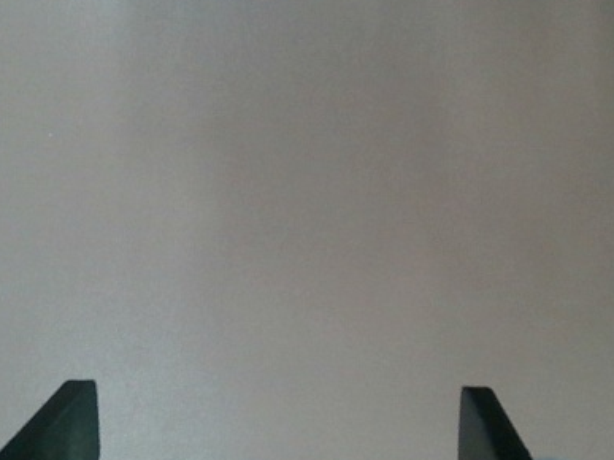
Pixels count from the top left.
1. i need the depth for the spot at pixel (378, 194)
around 461 millimeters
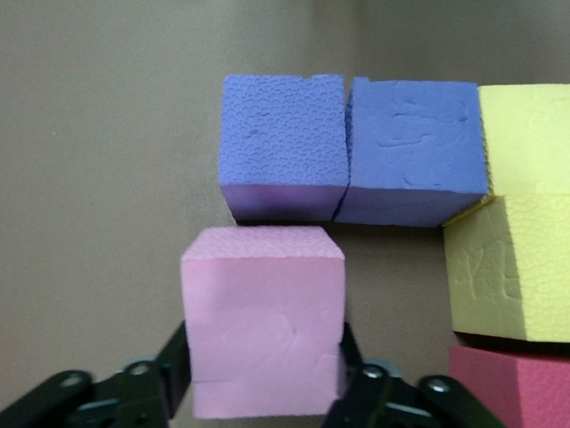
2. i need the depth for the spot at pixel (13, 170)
around 224 millimeters
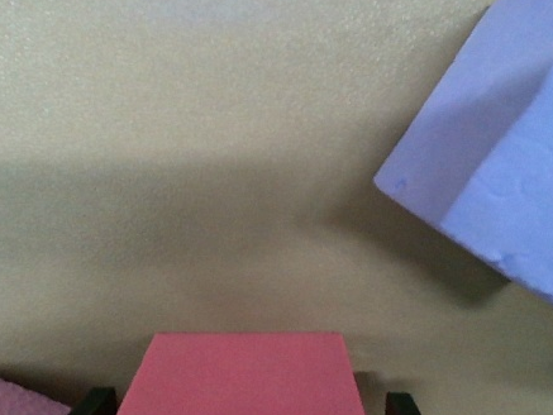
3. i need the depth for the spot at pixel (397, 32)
around 139 millimeters
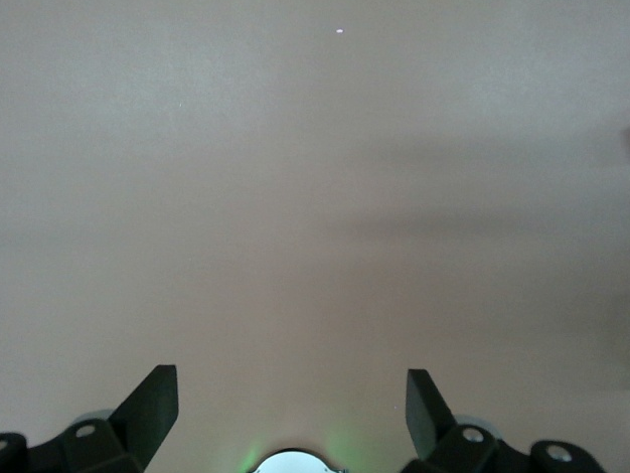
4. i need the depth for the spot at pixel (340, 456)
around 724 millimeters
